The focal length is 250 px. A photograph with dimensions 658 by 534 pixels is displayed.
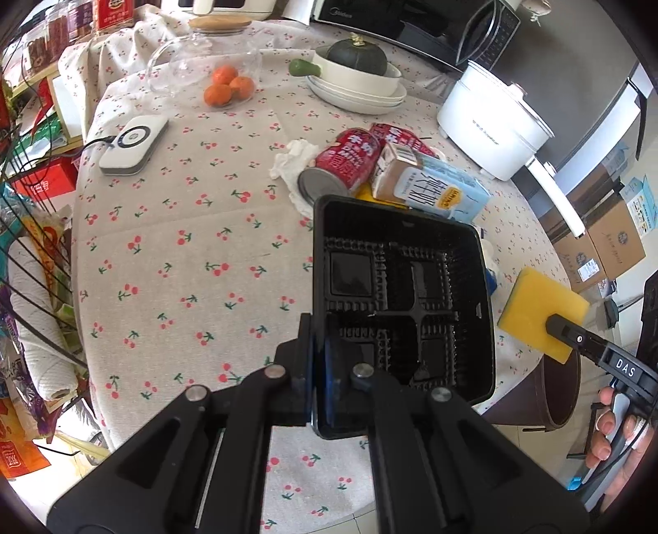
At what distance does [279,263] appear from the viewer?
0.204 meters

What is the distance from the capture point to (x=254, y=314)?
0.179 meters

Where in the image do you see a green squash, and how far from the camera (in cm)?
(357,57), 29.3 cm

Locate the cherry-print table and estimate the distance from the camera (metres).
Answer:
(185, 247), 0.186 metres

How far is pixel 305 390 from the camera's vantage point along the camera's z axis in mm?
73

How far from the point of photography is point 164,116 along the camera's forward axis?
9.10 inches

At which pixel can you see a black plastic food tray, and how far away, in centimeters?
(403, 296), 13.4 centimeters

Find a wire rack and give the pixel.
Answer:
(29, 263)

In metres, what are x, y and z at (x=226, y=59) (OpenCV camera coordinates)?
(-0.150, -0.326, 0.298)

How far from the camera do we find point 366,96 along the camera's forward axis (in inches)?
12.40

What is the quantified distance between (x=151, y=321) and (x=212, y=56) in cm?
40.5

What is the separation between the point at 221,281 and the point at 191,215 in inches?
2.71

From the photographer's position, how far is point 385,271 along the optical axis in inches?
5.46

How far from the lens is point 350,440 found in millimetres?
149

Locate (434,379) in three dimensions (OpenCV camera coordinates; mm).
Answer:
(69, 72, 126)

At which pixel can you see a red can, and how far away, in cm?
[346, 160], 20.2 cm

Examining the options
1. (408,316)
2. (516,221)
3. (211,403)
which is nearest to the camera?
(211,403)

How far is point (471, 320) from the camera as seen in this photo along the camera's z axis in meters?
0.134

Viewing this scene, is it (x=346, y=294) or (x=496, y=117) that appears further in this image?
(x=496, y=117)

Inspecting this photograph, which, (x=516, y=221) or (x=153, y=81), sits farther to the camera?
(x=516, y=221)

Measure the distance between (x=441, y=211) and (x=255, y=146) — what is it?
212 mm

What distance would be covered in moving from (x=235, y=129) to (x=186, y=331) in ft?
0.772
